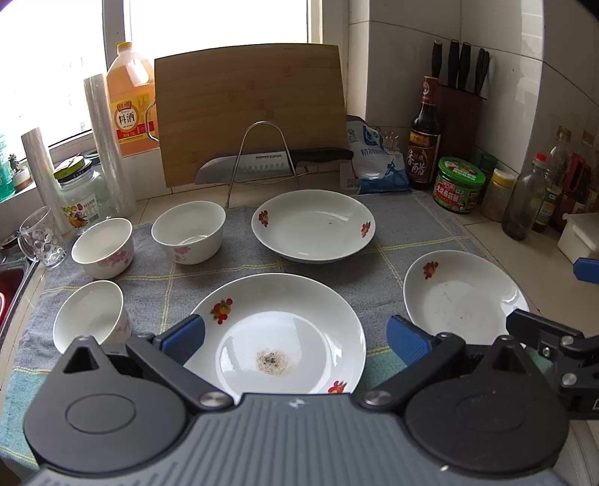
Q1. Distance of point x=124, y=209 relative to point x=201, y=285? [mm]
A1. around 293mm

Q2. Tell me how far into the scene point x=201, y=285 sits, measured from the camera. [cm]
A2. around 35.1cm

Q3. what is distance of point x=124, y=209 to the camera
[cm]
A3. around 48.7cm

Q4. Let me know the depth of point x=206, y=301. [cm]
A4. around 28.9cm

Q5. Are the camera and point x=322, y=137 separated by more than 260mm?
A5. yes

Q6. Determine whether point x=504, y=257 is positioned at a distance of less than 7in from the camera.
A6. no

